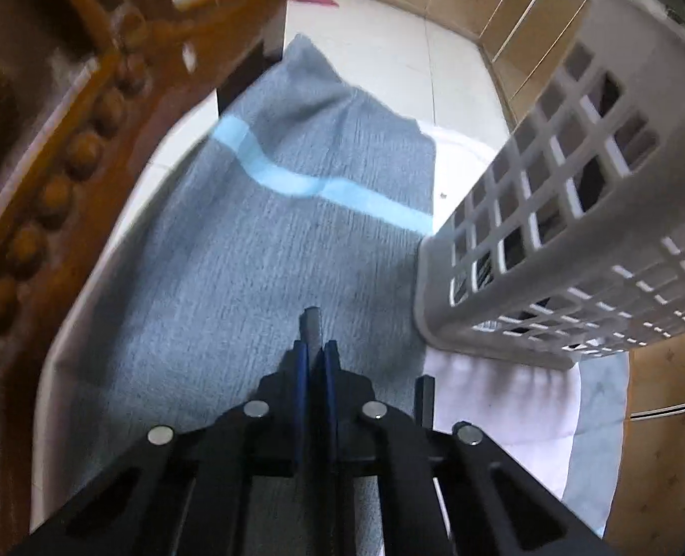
(1) Depth estimate for the spot at pixel 517,96, please.
[a] 1.842 m
[b] 0.984 m
Solution: b
(2) Estimate the distance between the camera and the spot at pixel 364,149.
[a] 0.117 m
[b] 0.172 m
Solution: b
(3) what is distance of the spot at pixel 493,214 to the camera
[a] 0.177 m
[b] 0.295 m
[c] 0.491 m
[d] 0.106 m
Solution: d
(4) Using depth, how far is the spot at pixel 493,214 from the spot at pixel 284,277?
[a] 0.091 m
[b] 0.043 m
[c] 0.020 m
[d] 0.010 m
Solution: a
(5) i need the depth for the spot at pixel 394,396
[a] 0.924 m
[b] 0.248 m
[c] 0.129 m
[d] 0.479 m
Solution: c
(6) What depth would a depth sensor at the camera report for the spot at pixel 502,280?
[a] 0.139 m
[b] 0.093 m
Solution: b
